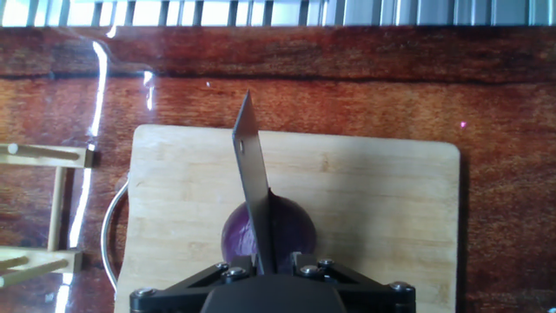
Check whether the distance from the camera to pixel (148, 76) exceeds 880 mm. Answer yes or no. no
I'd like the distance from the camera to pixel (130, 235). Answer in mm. 407 mm
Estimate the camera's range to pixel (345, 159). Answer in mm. 398 mm
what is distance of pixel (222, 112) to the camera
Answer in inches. 17.0 in
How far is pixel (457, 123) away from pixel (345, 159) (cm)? 12.5 cm
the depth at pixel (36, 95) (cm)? 45.1 cm
